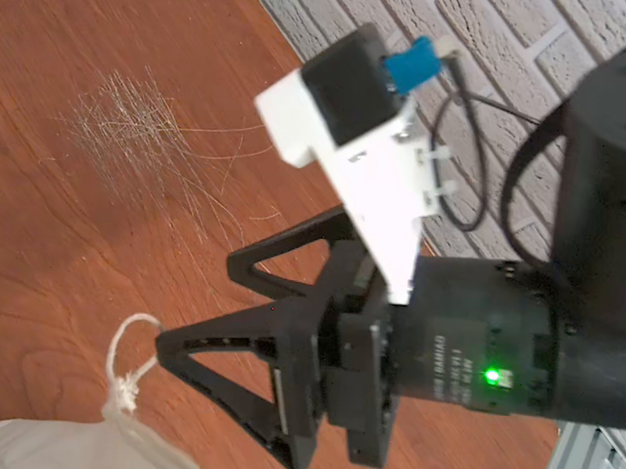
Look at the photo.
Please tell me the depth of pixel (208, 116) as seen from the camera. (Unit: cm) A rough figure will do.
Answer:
Approximately 55cm.
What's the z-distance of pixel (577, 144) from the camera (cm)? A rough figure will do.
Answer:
Approximately 16cm.
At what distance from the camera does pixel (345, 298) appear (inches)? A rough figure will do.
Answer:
Approximately 8in.
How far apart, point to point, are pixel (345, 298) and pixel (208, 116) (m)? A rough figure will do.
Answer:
Approximately 0.40m.
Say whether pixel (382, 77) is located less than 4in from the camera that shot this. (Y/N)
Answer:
N.
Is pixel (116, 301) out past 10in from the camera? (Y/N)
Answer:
Y.
